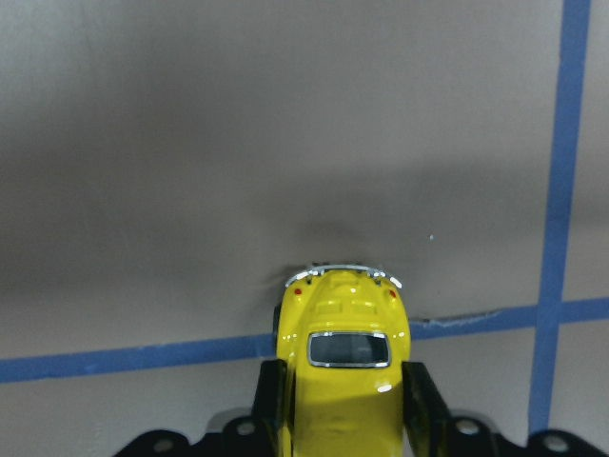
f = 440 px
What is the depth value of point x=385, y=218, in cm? Roughly 16.5 cm.
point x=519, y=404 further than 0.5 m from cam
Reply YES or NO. NO.
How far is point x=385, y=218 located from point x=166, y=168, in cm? Roughly 8.1 cm.
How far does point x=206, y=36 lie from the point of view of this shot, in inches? Roughly 5.7 in.
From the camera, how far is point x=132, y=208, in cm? Roughly 15.7 cm.
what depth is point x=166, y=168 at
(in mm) Roughly 154 mm.
